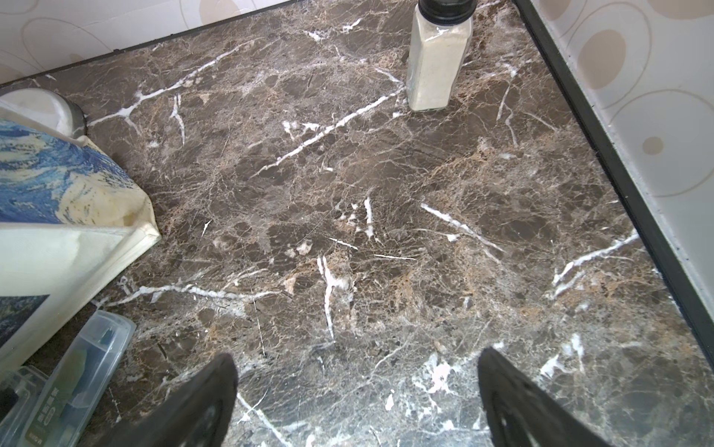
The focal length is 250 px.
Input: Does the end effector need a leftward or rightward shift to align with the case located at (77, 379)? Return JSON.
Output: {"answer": "left"}
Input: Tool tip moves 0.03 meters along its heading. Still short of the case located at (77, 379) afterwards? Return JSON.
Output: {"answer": true}
